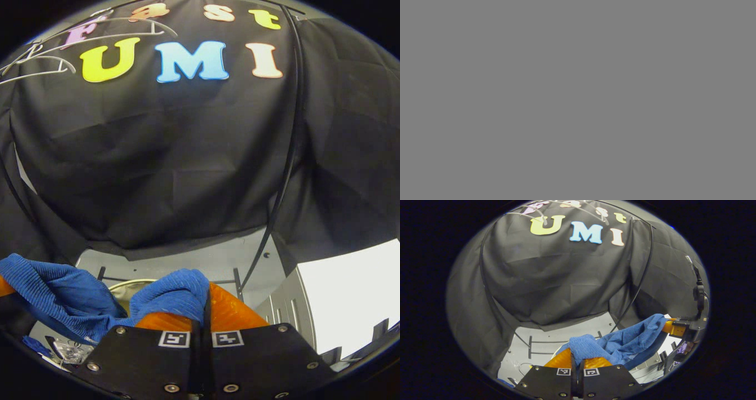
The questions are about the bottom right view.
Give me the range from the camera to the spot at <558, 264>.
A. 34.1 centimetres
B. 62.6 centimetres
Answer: A. 34.1 centimetres
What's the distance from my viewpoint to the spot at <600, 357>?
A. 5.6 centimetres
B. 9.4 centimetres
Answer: B. 9.4 centimetres
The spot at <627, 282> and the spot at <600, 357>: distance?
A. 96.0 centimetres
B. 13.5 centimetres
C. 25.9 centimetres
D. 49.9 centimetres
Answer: D. 49.9 centimetres
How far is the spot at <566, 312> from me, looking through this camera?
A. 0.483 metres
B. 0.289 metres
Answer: A. 0.483 metres
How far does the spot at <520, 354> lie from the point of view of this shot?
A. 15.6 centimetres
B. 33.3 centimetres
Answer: B. 33.3 centimetres
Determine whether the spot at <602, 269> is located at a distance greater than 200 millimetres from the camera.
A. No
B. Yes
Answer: B. Yes
